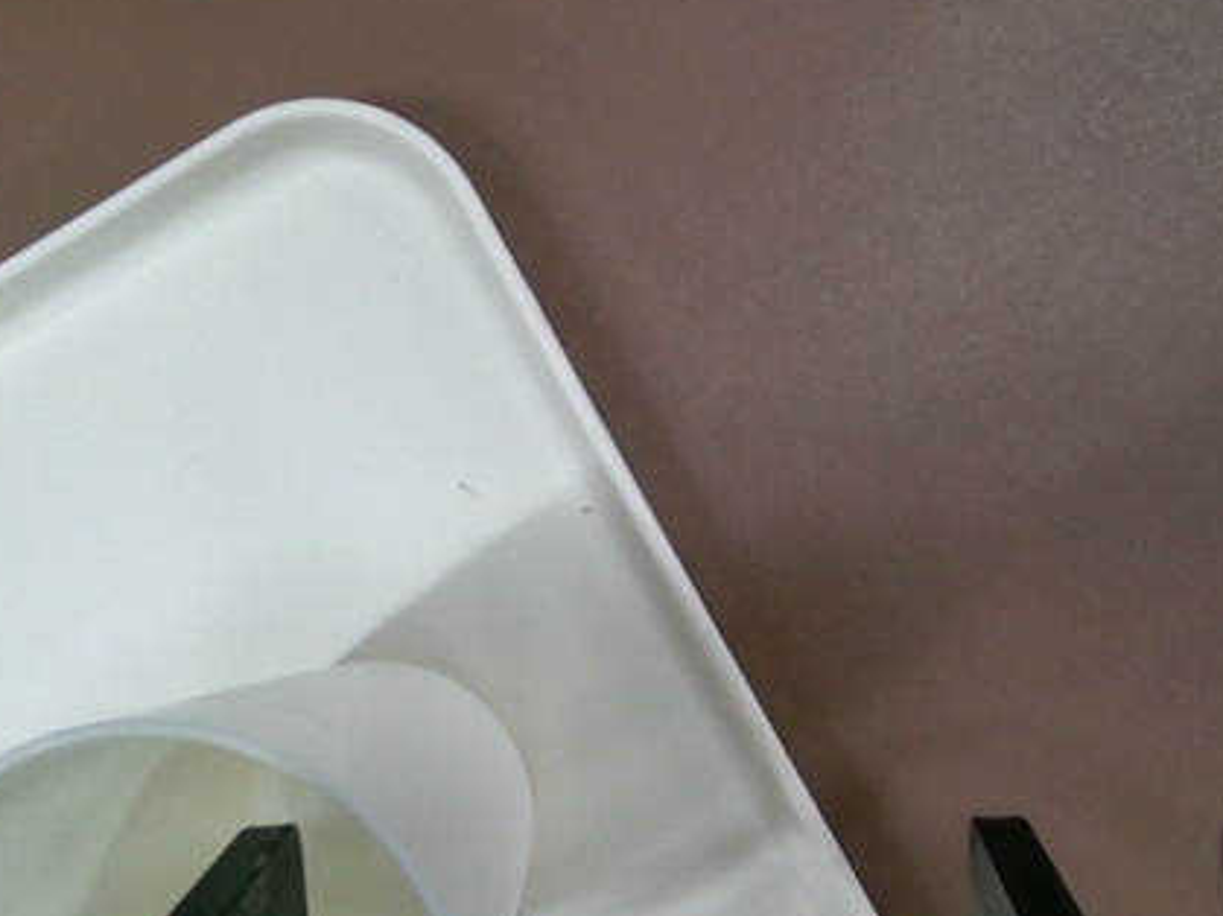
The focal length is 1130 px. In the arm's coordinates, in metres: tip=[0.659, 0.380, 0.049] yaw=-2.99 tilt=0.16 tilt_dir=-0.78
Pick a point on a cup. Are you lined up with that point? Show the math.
Cup: at (65, 847)
Where the gripper would land: (675, 747)
Error right in the image ≈ -0.088 m
Error up in the image ≈ -0.003 m
Image right, in the arm's axes = (cos(yaw), sin(yaw)) = (cos(-2.99), sin(-2.99)) = (-0.989, -0.151)
Image up, in the arm's axes = (-sin(yaw), cos(yaw)) = (0.151, -0.989)
Move = error right · image right + error up · image up = -0.088 · (-0.989, -0.151) + (-0.003) · (0.151, -0.989) = (0.087, 0.016) m
New position = tip + move = (0.659, 0.380) + (0.087, 0.016) = (0.746, 0.396) m
Distance to move = √(0.087² + 0.016²) = 0.088 m
Lined up (within 0.02 m)? 0.088 ≥ 0.02, so no
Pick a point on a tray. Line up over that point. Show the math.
Tray: at (267, 424)
Where the gripper would land: (675, 747)
Error right in the image ≈ -0.077 m
Error up in the image ≈ 0.062 m
Image right, in the arm's axes = (cos(yaw), sin(yaw)) = (cos(-2.99), sin(-2.99)) = (-0.989, -0.151)
Image up, in the arm's axes = (-sin(yaw), cos(yaw)) = (0.151, -0.989)
Move = error right · image right + error up · image up = -0.077 · (-0.989, -0.151) + 0.062 · (0.151, -0.989) = (0.086, -0.050) m
New position = tip + move = (0.659, 0.380) + (0.086, -0.050) = (0.745, 0.330) m
Distance to move = √(0.086² + (-0.050)²) = 0.099 m
Already lined up (within 0.02 m)? 0.099 ≥ 0.02, so no
